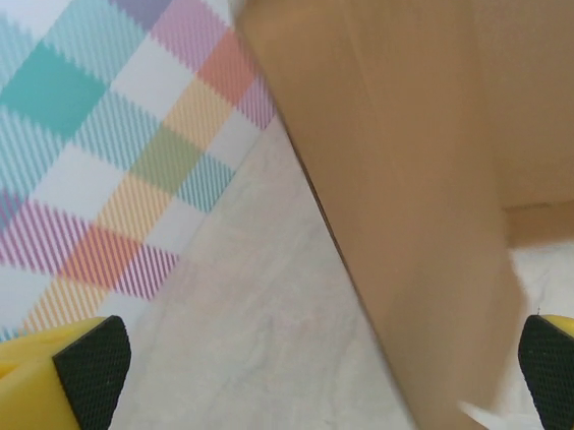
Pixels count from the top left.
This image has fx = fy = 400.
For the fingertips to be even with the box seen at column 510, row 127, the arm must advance 0.27 m.
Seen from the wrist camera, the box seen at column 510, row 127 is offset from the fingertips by 0.17 m right.
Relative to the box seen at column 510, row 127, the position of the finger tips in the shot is lower.
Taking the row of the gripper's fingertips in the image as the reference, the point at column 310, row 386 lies below it.
